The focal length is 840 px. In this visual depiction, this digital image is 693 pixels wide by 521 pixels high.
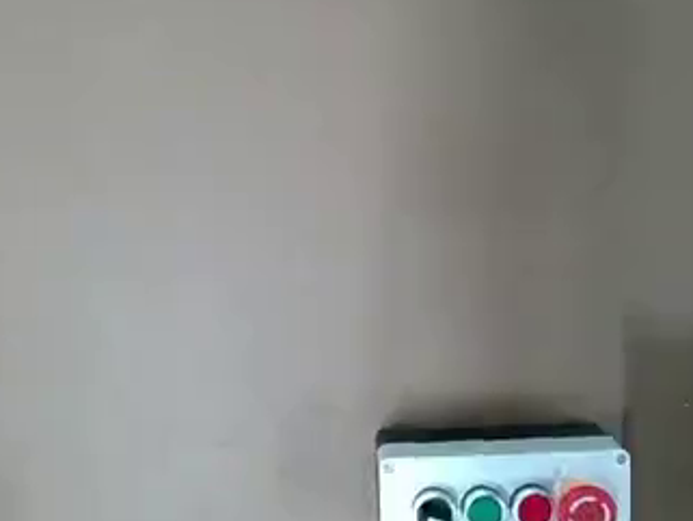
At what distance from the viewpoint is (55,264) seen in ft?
2.026

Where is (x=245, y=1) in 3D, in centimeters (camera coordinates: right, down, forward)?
(-7.3, -18.4, 60.2)

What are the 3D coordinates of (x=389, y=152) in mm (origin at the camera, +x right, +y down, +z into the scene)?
(31, -78, 612)

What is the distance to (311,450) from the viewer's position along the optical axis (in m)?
0.631

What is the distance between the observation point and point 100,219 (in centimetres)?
61.5

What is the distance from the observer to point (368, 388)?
24.69 inches

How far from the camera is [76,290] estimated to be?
62.0 centimetres

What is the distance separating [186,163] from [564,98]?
276 mm

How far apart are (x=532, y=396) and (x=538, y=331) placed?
4.9cm

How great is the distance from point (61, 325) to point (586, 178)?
40.2cm

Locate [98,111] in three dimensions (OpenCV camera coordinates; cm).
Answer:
(-18.1, -10.8, 60.8)

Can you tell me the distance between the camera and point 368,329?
2.044ft

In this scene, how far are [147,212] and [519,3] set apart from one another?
305 mm

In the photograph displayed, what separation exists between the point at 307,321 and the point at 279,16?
22.0 cm

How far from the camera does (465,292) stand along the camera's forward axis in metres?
0.621

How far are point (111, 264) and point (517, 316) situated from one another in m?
0.303

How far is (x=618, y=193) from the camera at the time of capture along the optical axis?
24.23 inches

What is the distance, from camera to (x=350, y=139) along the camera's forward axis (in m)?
0.611
